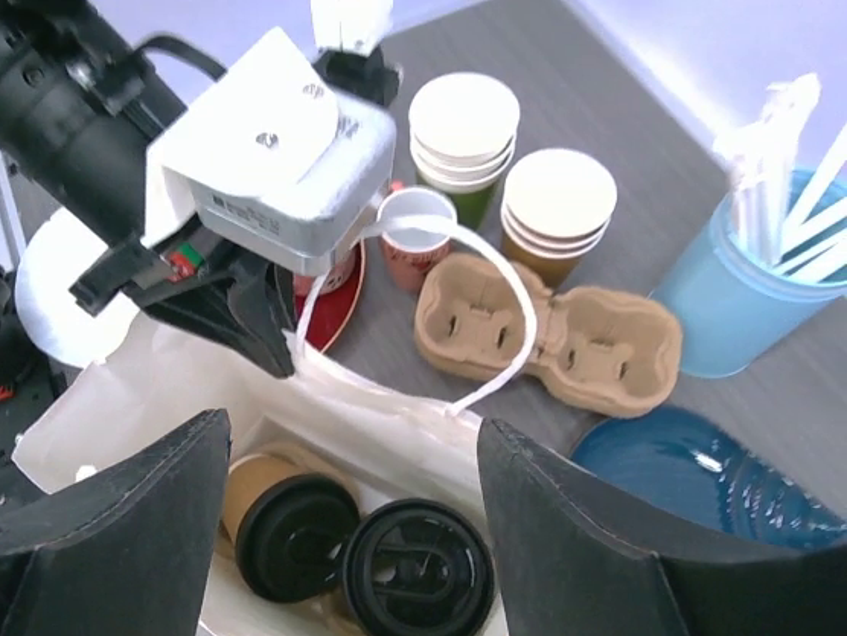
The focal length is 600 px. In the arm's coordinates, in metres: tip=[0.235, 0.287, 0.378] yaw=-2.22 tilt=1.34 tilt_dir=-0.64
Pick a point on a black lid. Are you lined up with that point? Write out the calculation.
Black lid: at (418, 574)
Where the gripper would land if it went straight down: (366, 560)
Error right in the picture ≈ 0.029 m
Error up in the picture ≈ -0.007 m
Picture right, in the arm's axes = (cos(yaw), sin(yaw)) = (cos(-2.22), sin(-2.22)) = (-0.605, -0.797)
Picture up, in the arm's axes = (-sin(yaw), cos(yaw)) = (0.797, -0.605)
Move = error right × picture right + error up × picture up = 0.029 × (-0.605, -0.797) + (-0.007) × (0.797, -0.605) = (-0.023, -0.019) m
Goal = tip + move = (0.235, 0.287) + (-0.023, -0.019) = (0.212, 0.268) m
Length of the move = √((-0.023)² + (-0.019)²) = 0.030 m
Lined up (within 0.02 m)? 0.030 ≥ 0.02, so no
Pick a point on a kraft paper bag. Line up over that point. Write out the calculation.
Kraft paper bag: at (405, 446)
Where the gripper would land if it went straight down: (366, 560)
Error right in the picture ≈ 0.022 m
Error up in the picture ≈ 0.056 m
Picture right, in the arm's axes = (cos(yaw), sin(yaw)) = (cos(-2.22), sin(-2.22)) = (-0.605, -0.797)
Picture up, in the arm's axes = (-sin(yaw), cos(yaw)) = (0.797, -0.605)
Move = error right × picture right + error up × picture up = 0.022 × (-0.605, -0.797) + 0.056 × (0.797, -0.605) = (0.031, -0.051) m
Goal = tip + move = (0.235, 0.287) + (0.031, -0.051) = (0.266, 0.236) m
Length of the move = √(0.031² + (-0.051)²) = 0.060 m
Lined up before moving (within 0.02 m)? 0.060 ≥ 0.02, so no
